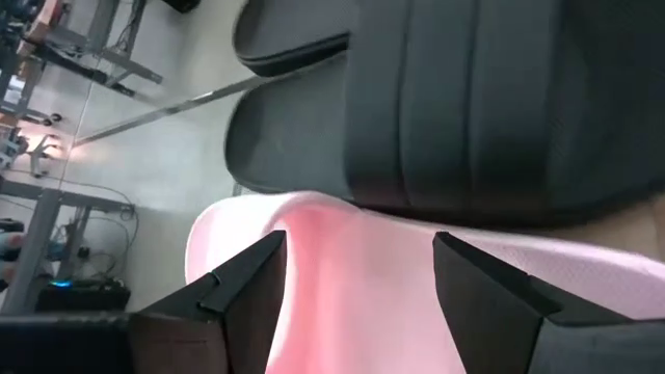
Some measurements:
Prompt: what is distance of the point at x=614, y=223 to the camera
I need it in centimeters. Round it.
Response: Approximately 12 cm.

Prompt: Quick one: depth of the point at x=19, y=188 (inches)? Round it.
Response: The camera is 85 in from the point at x=19, y=188.

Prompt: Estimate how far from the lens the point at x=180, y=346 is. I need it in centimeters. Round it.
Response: The point at x=180, y=346 sits about 4 cm away.

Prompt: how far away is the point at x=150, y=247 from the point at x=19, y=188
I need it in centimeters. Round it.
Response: Somewhere around 90 cm.

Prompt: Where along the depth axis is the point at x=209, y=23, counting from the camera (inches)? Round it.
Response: Its depth is about 100 in.

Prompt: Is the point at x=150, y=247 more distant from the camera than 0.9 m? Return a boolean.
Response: True

